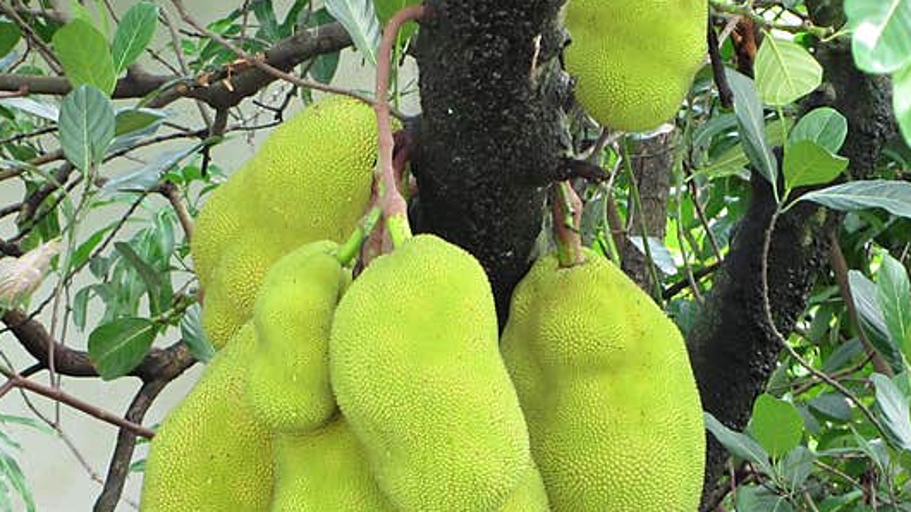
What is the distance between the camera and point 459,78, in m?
2.50m.
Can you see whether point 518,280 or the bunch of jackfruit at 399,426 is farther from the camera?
Point 518,280.
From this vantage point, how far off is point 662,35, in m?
2.67m.
